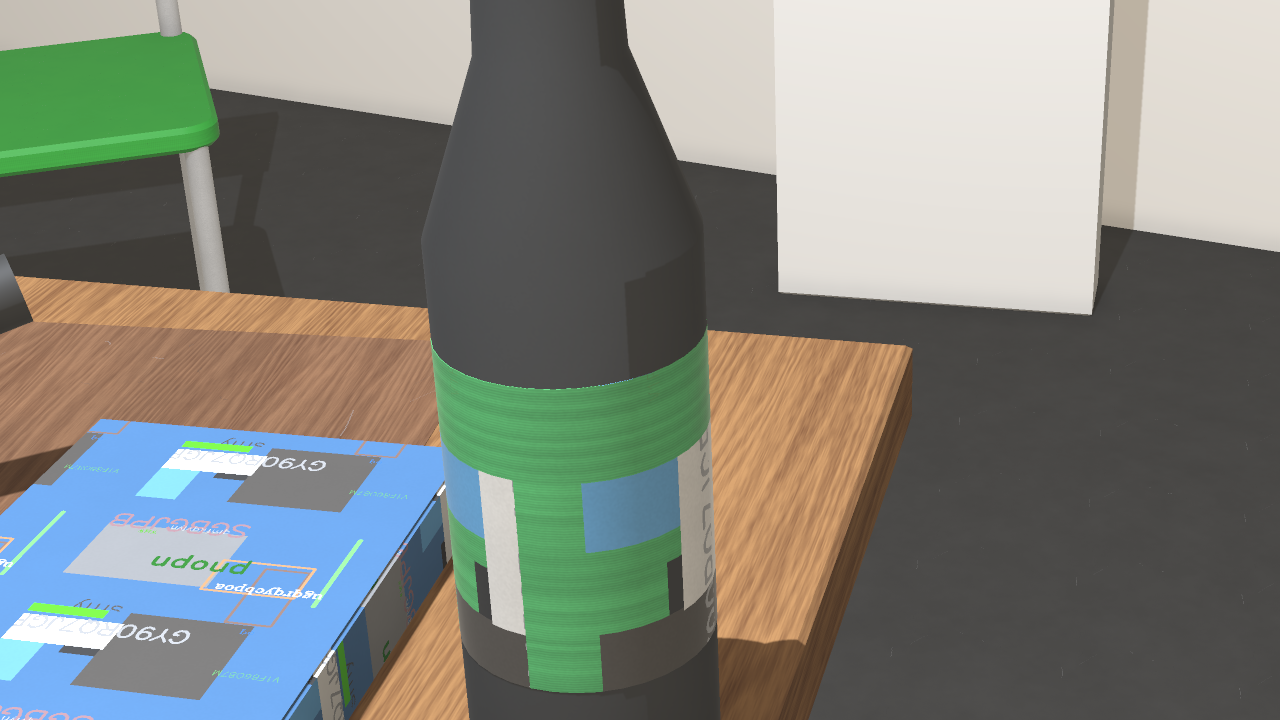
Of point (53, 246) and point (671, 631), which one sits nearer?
point (671, 631)

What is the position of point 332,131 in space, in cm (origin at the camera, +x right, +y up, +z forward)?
(-56.0, 41.6, 365.3)

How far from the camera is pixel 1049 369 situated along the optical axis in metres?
2.66

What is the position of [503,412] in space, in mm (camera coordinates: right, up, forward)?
(-28, -11, 414)

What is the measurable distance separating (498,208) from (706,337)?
2.33 inches

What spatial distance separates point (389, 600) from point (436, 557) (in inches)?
1.40

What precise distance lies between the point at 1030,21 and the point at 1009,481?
643mm

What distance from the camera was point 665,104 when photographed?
3.40 metres

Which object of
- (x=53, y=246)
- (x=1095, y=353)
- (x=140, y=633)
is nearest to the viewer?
(x=140, y=633)

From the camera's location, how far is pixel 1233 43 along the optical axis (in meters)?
2.88

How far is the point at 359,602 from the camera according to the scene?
509 mm

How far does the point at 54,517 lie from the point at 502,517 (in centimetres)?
18.6

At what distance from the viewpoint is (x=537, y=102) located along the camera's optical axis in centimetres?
39.5

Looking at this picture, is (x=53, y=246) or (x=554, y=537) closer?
(x=554, y=537)

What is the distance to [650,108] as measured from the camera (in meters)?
0.41

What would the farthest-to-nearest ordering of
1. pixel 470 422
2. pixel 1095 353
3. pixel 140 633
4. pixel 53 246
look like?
1. pixel 53 246
2. pixel 1095 353
3. pixel 140 633
4. pixel 470 422

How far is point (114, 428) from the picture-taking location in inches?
23.73

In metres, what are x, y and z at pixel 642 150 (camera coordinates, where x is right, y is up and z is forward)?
(0.001, 0.042, 0.404)

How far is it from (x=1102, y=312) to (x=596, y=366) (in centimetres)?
249.1

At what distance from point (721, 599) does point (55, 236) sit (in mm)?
2885

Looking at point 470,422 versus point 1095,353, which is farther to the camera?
point 1095,353

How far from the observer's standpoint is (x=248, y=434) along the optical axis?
0.59 meters

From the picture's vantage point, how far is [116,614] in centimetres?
51.0
